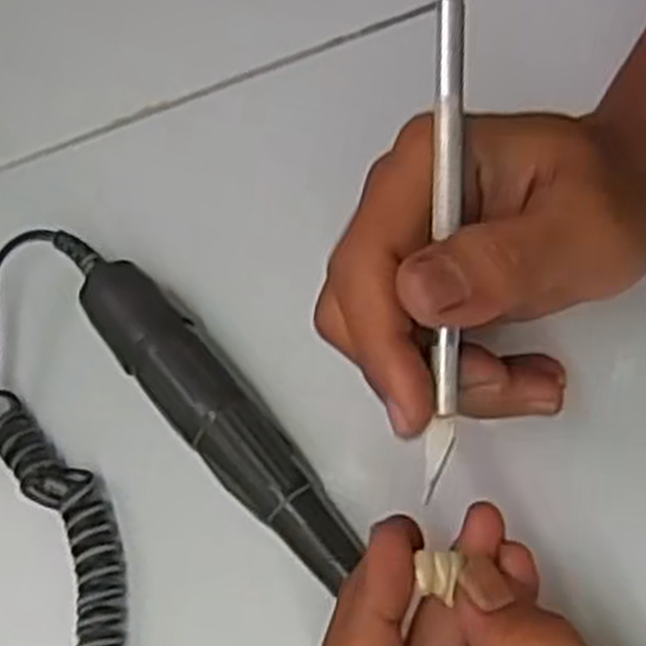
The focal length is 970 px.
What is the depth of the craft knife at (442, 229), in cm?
27.2
